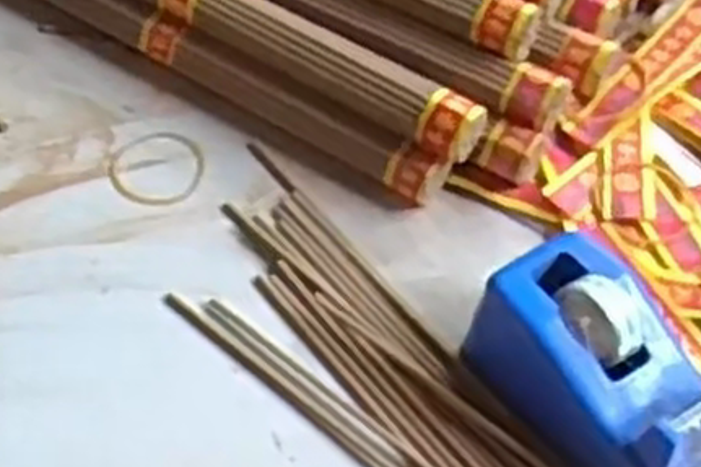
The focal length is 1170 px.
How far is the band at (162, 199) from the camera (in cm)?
55.7
